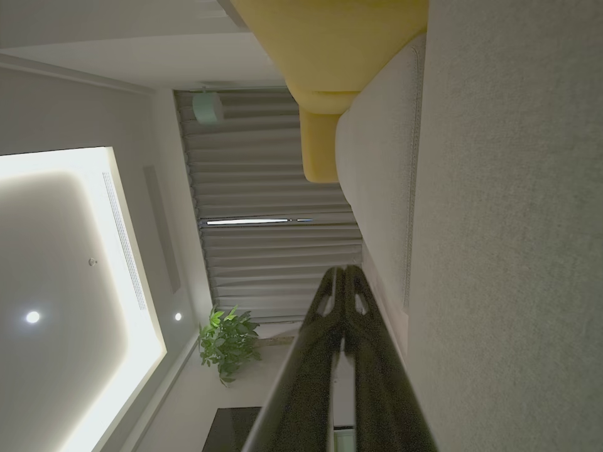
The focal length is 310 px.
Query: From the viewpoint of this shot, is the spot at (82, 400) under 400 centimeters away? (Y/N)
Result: Y.
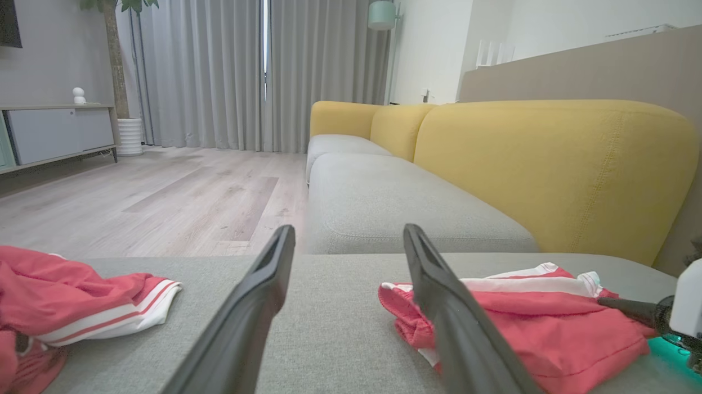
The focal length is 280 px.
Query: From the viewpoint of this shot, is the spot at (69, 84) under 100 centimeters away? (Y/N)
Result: N.
